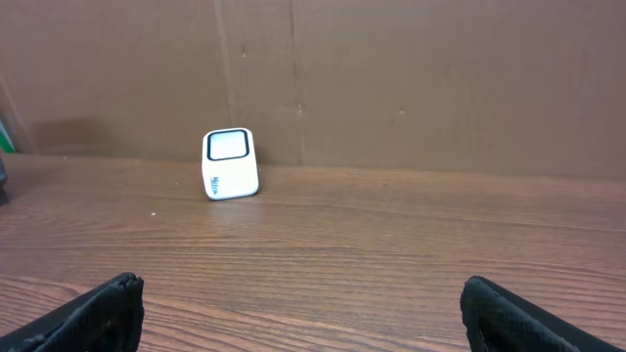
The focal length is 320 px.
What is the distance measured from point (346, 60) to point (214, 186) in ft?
1.03

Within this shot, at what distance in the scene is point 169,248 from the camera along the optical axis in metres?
0.42

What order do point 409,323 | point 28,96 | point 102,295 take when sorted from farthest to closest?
1. point 28,96
2. point 409,323
3. point 102,295

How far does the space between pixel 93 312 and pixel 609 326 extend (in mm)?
398

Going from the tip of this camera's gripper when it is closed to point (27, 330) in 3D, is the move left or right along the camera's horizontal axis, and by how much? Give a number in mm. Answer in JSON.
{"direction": "left", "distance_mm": 55}

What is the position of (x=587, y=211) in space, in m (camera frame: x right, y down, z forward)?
(0.398, 0.053, 0.451)

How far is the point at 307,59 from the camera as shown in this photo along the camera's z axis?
57.2cm

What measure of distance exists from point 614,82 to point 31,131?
1235 millimetres

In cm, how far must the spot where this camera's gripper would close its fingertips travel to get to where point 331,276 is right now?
27.9

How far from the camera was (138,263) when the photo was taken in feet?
1.31

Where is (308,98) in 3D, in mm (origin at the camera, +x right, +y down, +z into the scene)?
(-3, -145, 602)

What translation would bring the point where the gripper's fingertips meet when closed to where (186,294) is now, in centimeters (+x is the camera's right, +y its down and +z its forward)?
(-13.6, 9.7, 25.2)

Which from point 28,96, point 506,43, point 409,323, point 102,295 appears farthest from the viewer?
point 28,96

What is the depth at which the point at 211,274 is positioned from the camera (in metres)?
0.37

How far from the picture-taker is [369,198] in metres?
0.52

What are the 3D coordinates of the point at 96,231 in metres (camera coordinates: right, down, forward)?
(-0.320, 0.085, 0.471)

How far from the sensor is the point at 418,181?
0.57m

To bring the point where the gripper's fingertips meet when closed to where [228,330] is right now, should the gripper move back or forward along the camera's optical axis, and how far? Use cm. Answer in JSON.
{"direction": "forward", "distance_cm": 20.8}

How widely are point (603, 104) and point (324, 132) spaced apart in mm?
454

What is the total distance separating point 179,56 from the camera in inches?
24.74

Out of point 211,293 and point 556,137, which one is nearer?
point 211,293

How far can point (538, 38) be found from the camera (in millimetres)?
476

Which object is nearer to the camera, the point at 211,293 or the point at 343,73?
the point at 211,293

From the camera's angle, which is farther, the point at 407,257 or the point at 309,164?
the point at 309,164

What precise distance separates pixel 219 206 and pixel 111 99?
0.42 m

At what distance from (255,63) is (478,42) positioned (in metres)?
0.38

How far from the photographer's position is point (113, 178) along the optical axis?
0.65 m
